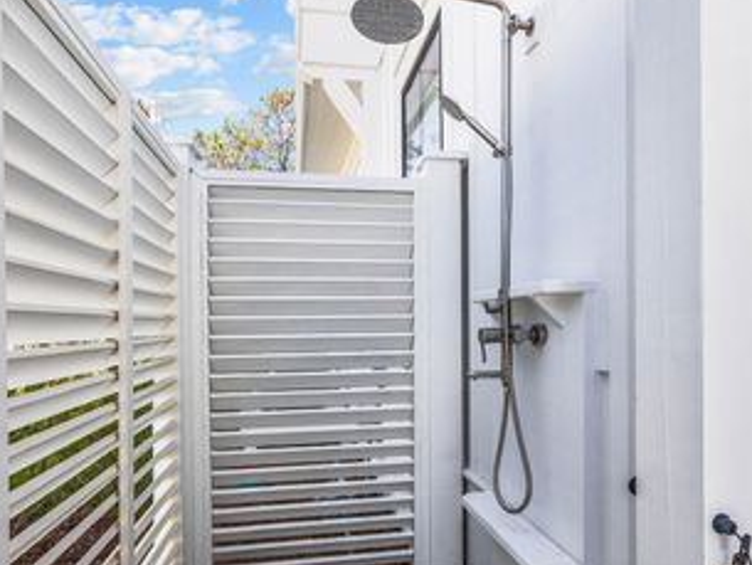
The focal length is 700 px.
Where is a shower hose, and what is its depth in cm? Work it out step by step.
Position in the image: (511, 420)
Edge pixels: (506, 240), (514, 511)
Apparent size = sqrt((514 - 506)^2 + (511 - 240)^2) = 271 px
Actual size ≈ 84.1 cm
Depth = focal length * actual size / apparent size = 700 * 84.1 / 271 = 217.2 cm
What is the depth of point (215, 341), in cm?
248.2
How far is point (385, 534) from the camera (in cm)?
262.8
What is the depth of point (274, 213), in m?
2.531
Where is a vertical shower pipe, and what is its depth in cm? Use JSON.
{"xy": [506, 220], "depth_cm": 207.3}
